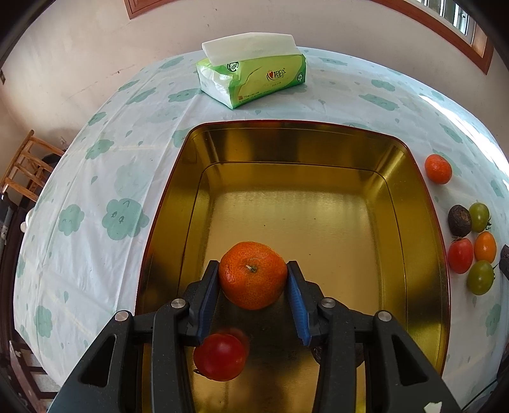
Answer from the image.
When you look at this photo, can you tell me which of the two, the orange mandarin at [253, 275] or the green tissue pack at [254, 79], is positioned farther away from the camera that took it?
The green tissue pack.
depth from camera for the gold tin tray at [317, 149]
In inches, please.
6 inches.
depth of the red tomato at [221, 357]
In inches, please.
3 inches.
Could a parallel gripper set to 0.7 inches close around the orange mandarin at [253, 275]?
No.
